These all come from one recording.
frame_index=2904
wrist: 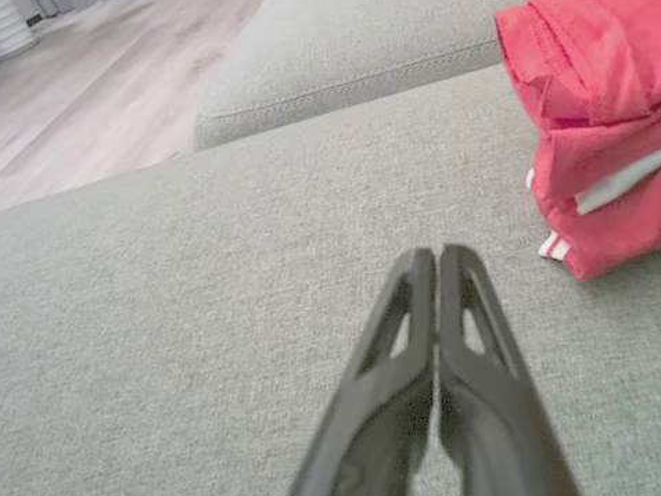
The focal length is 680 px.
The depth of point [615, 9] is 8.9 inches.
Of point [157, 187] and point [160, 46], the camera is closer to point [157, 187].
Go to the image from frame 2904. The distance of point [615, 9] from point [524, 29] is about 1.3 inches.
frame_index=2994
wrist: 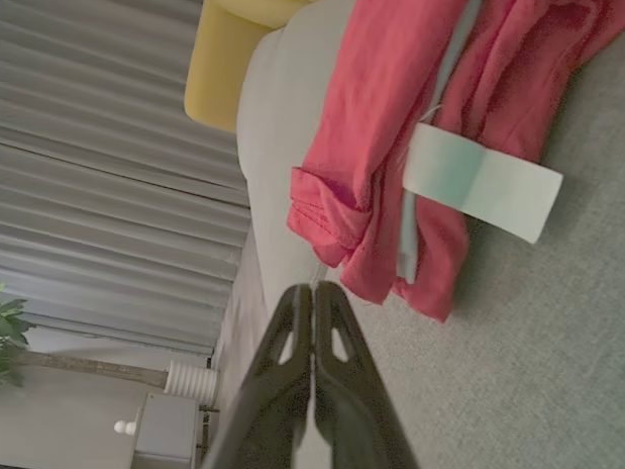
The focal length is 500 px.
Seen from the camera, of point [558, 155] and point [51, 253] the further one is point [51, 253].
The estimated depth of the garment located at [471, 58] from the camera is 7.1 inches.
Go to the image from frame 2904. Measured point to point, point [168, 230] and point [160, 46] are 90.1 inches apart.
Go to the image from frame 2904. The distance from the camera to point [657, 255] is 8.2 inches.
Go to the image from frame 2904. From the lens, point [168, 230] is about 13.8 inches away.
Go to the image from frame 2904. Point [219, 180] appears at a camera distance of 15.1 inches.
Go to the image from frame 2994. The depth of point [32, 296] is 150.8 inches.
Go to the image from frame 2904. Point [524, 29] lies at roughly 9.4 inches from the camera.
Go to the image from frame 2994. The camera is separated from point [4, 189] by 139.7 inches.
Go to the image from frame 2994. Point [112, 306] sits 155.8 inches from the camera.
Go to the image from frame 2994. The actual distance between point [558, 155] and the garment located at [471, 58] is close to 1.8 inches.
